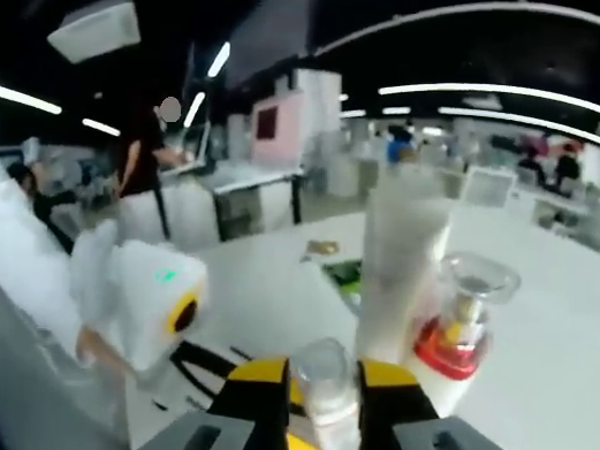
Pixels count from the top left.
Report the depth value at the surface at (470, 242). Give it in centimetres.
The surface at (470, 242) sits about 50.5 centimetres away.
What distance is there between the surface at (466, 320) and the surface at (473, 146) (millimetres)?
I get 3934 millimetres.
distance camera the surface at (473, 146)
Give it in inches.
Somewhere near 112.6 inches.
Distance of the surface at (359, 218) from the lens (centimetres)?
The camera is 70.5 centimetres from the surface at (359, 218).
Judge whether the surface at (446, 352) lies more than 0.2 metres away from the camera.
no
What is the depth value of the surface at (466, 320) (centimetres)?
That's 8.3 centimetres.
